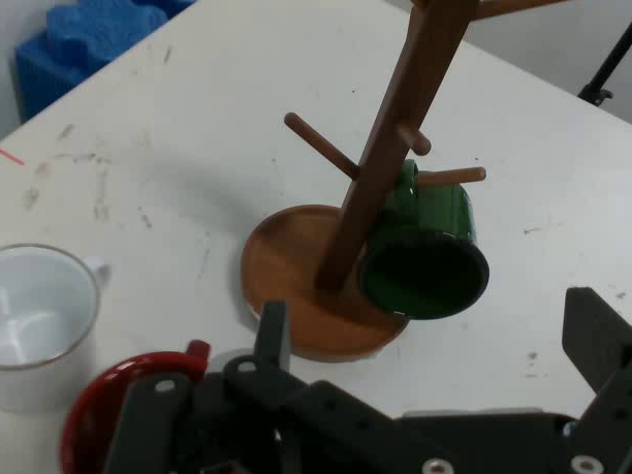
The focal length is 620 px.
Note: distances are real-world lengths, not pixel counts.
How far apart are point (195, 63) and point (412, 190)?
1.118 feet

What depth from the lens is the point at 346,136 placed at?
634 mm

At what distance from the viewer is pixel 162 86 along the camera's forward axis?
613mm

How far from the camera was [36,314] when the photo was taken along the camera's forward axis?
42.5 centimetres

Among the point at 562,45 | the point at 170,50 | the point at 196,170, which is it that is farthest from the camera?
the point at 562,45

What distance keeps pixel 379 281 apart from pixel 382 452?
353mm

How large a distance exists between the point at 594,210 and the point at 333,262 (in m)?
0.346

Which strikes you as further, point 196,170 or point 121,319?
point 196,170

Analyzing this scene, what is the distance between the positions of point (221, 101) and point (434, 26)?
1.151ft

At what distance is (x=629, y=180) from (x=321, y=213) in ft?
1.288

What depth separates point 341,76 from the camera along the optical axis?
0.690 metres

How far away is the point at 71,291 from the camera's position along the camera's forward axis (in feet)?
1.323

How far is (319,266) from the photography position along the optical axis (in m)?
0.478

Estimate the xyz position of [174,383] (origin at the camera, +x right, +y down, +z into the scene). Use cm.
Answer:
(-3.0, 3.1, 13.2)

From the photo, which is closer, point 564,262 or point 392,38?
point 564,262

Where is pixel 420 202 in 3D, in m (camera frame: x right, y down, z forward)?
(0.070, -0.023, 0.419)

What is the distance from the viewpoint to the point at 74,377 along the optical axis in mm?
401

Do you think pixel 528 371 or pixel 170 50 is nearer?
pixel 528 371

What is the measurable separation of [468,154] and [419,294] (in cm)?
25.9

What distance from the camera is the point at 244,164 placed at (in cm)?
57.4

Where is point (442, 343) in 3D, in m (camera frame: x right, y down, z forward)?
(0.103, 0.087, 0.511)

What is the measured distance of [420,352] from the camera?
1.642 ft

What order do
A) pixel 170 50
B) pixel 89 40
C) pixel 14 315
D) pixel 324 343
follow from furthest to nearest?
pixel 89 40 > pixel 170 50 > pixel 324 343 > pixel 14 315
